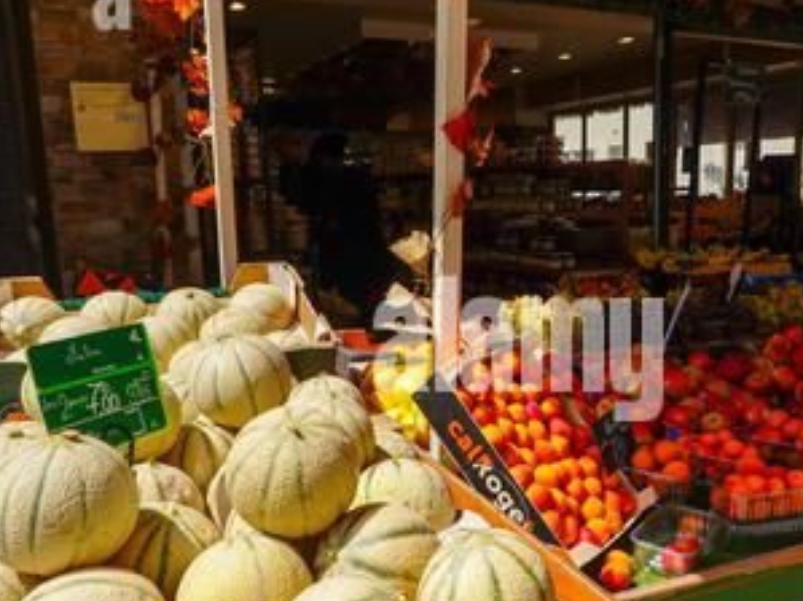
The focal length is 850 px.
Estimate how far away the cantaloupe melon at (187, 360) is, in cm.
193.4
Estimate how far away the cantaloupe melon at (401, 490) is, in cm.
149.0
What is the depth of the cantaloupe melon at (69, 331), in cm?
218.4
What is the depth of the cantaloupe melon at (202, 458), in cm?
163.6
